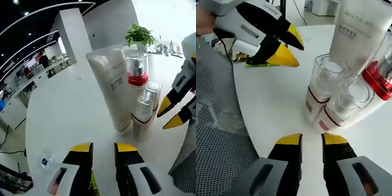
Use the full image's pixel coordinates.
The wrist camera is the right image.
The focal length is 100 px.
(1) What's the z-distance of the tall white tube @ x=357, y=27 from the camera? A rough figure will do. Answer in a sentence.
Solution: I'd estimate 7 centimetres.
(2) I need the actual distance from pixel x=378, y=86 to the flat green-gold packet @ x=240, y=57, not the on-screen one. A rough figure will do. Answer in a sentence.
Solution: It comes to 34 centimetres.
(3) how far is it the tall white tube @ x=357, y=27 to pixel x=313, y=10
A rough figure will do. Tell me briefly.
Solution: Straight line: 371 centimetres.
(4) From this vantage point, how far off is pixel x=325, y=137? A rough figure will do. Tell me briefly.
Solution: Maybe 9 centimetres.
